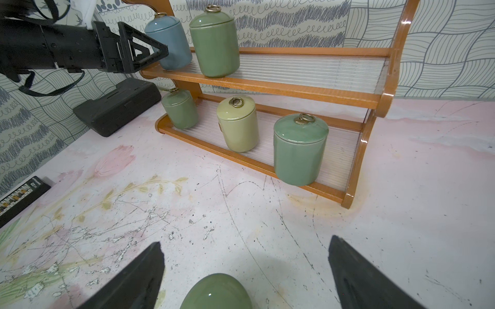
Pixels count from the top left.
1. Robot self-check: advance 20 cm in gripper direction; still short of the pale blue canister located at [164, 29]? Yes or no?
yes
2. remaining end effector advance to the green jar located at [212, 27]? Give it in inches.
9.5 in
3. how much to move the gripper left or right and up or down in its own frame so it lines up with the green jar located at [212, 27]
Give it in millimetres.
left: 51 mm and up: 126 mm
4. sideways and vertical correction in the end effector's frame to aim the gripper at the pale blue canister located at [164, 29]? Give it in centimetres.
left: 16.0 cm and up: 13.5 cm
